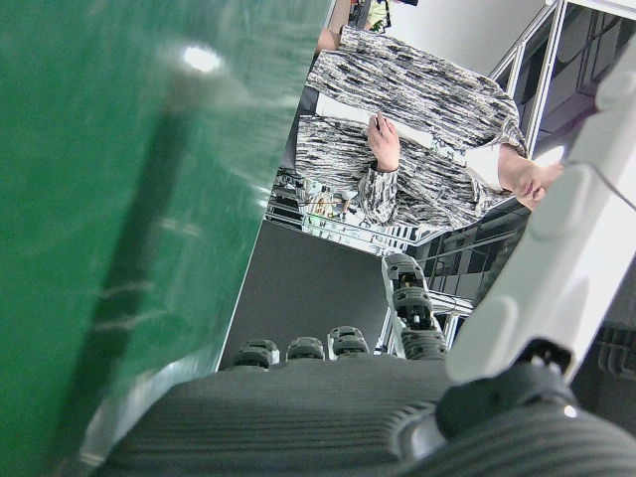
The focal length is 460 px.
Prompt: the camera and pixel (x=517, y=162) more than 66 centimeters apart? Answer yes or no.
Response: Yes.

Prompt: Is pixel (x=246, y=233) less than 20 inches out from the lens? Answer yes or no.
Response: Yes.

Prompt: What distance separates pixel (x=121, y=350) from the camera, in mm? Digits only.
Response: 120

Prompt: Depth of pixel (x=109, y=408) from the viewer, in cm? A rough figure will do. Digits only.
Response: 12

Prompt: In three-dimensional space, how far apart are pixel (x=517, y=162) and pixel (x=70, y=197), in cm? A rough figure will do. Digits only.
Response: 142

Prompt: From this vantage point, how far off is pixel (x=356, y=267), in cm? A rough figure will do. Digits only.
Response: 57

